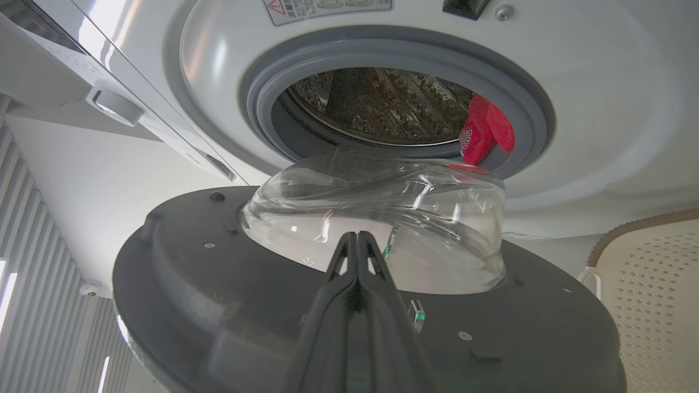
So how far away from us is the point at (549,44) in this picture?
5.6 inches

I want to know how far the point at (586,59) is from the camera.
5.7 inches

Tell me how far into the scene the point at (155,18) sits, measured from the camera.
5.9 inches

For this image, is the camera closer to the point at (126,29) or not, when compared with the point at (596,28)?
no

